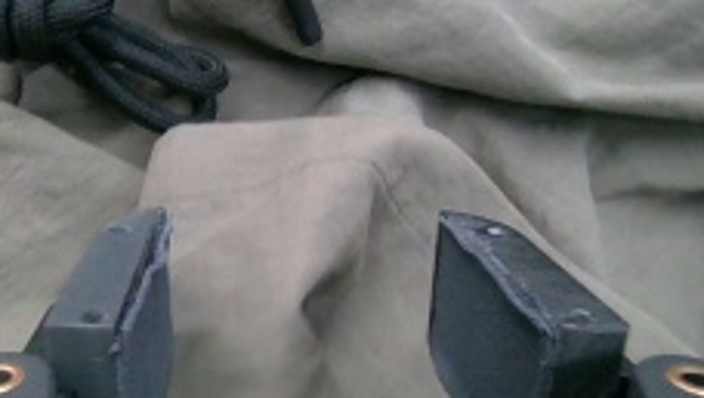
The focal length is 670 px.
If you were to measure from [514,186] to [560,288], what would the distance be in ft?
0.363

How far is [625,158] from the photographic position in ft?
0.680

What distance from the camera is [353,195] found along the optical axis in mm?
144

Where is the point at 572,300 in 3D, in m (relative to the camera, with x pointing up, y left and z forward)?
(-0.012, -0.025, 0.081)

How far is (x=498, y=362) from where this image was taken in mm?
86

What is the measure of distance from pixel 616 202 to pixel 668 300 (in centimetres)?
3.0

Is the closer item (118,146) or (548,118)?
(118,146)

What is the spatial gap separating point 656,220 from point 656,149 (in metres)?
0.021

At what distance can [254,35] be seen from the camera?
0.188 metres

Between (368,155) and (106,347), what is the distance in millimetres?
95

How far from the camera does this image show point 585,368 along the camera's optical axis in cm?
7.6

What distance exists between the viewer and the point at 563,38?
0.211 metres

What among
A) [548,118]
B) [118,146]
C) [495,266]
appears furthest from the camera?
[548,118]

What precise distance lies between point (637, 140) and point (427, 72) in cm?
6.5

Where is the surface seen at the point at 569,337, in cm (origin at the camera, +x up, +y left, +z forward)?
(-1.5, -2.3, 7.5)

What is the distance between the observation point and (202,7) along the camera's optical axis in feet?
0.604

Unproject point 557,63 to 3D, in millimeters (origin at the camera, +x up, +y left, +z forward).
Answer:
(38, -56, 201)

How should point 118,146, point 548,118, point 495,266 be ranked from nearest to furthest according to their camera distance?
point 495,266
point 118,146
point 548,118

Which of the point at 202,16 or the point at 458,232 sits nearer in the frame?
the point at 458,232

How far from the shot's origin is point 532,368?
7.8 centimetres

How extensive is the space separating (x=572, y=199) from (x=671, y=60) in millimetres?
61

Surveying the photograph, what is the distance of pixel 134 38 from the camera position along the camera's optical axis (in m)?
0.170
